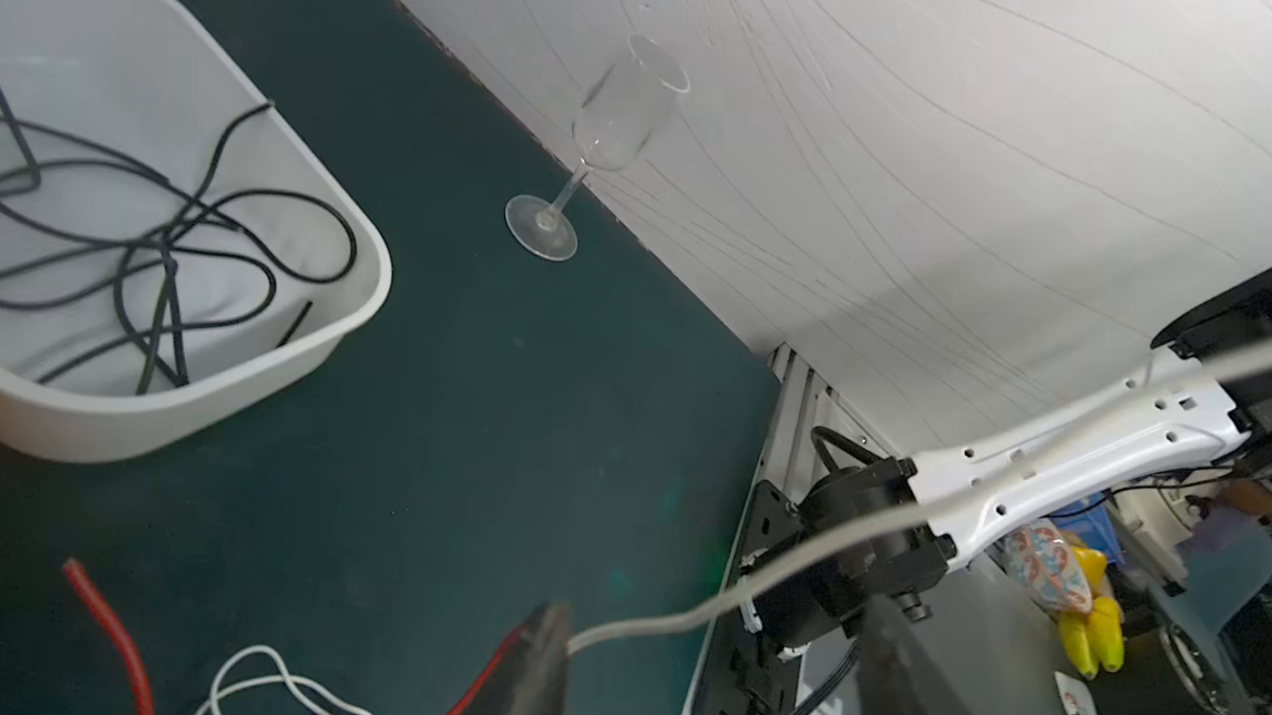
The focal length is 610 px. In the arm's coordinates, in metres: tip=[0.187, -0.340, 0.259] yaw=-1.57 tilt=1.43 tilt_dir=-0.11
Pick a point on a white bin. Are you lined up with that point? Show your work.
White bin: at (358, 294)
Going straight down, the gripper lands: below the picture
Offset right in the picture ≈ -0.085 m
Offset up in the picture ≈ 0.216 m
Picture right, in the arm's axes = (cos(yaw), sin(yaw)) = (cos(-1.57), sin(-1.57)) = (0.001, -1.000)
Picture up, in the arm's axes = (-sin(yaw), cos(yaw)) = (1.000, 0.001)
Move = offset right × picture right + offset up × picture up = -0.085 × (0.001, -1.000) + 0.216 × (1.000, 0.001) = (0.216, 0.085) m
Goal = tip + move = (0.187, -0.340) + (0.216, 0.085) = (0.403, -0.255) m
Length of the move = √(0.216² + 0.085²) = 0.232 m
Lined up (within 0.02 m)? 0.232 ≥ 0.02, so no
